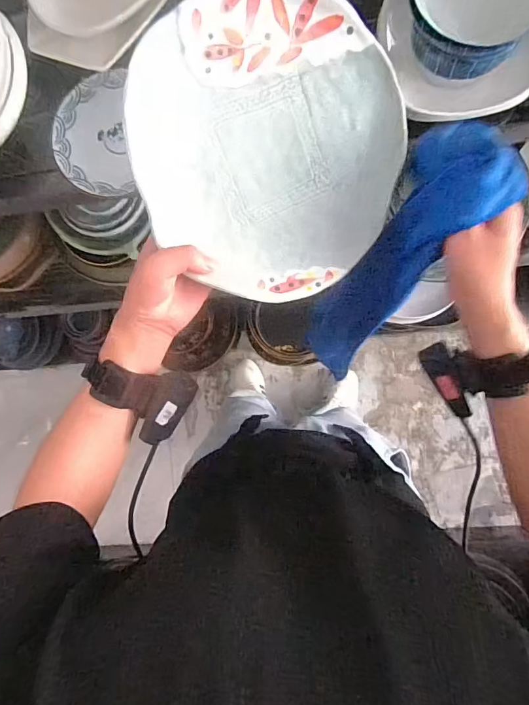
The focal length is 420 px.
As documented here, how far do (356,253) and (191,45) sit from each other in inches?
8.70

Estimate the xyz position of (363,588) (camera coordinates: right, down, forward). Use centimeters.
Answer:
(5.7, 13.6, 25.8)

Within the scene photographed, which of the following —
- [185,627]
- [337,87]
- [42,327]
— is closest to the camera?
[185,627]

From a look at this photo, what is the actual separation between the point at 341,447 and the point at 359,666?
326 mm

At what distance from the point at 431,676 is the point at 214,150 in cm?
37.0

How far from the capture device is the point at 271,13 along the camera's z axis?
31.8 centimetres

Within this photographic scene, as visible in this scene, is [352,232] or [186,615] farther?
[352,232]

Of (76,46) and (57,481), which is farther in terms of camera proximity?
(76,46)

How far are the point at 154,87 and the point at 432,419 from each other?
4.441 feet

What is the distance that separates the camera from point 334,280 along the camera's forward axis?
0.396 metres

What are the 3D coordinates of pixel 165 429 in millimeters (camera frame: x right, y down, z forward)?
(-93, 70, 398)

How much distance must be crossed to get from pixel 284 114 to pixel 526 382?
303 millimetres

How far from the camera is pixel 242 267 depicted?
14.80 inches

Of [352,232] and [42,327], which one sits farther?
[42,327]

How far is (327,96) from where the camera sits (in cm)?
35.8

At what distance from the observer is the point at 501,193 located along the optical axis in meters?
0.328

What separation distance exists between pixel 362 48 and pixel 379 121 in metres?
0.061

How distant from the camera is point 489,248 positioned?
0.331 m

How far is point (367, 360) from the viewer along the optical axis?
1.454 metres

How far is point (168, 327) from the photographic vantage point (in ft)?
1.277

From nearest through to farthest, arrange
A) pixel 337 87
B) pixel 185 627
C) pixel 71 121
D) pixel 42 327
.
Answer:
1. pixel 185 627
2. pixel 337 87
3. pixel 71 121
4. pixel 42 327

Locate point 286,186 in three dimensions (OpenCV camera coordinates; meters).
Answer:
(0.019, -0.151, 0.374)

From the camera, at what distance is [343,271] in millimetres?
402
